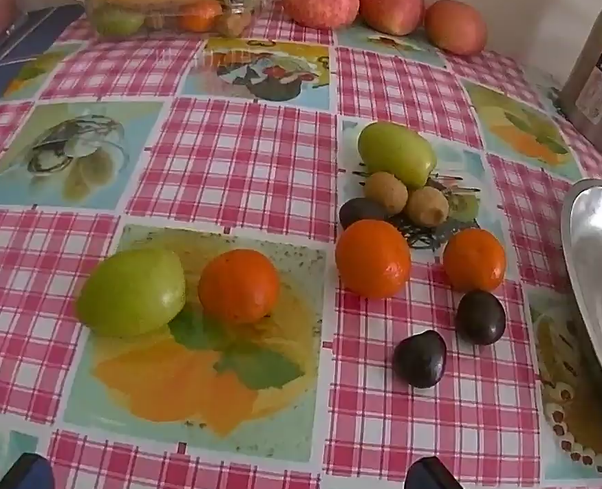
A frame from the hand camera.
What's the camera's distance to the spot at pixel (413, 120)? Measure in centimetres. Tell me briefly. 32.5 cm from the camera.
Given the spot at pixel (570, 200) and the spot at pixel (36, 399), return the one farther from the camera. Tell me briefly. The spot at pixel (570, 200) is more distant.
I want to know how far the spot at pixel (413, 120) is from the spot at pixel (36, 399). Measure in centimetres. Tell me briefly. About 32.2 cm, straight-line.
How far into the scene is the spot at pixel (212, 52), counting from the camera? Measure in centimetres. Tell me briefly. The spot at pixel (212, 52) sits about 35.2 cm away.
